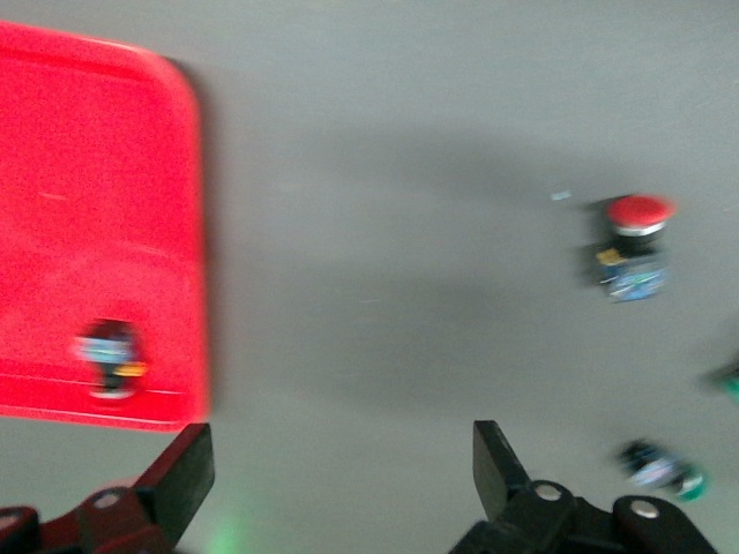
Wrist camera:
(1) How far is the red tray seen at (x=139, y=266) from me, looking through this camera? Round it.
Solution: 0.37 meters
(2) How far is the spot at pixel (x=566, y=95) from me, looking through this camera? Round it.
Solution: 0.30 meters
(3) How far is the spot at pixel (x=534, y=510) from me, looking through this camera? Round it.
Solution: 0.10 meters
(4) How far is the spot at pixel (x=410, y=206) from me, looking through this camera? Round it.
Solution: 0.34 meters
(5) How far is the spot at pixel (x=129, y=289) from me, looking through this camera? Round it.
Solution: 0.38 meters
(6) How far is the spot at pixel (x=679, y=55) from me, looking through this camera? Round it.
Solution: 0.29 meters
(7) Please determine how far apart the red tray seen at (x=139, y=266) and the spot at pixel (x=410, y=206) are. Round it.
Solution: 0.23 meters
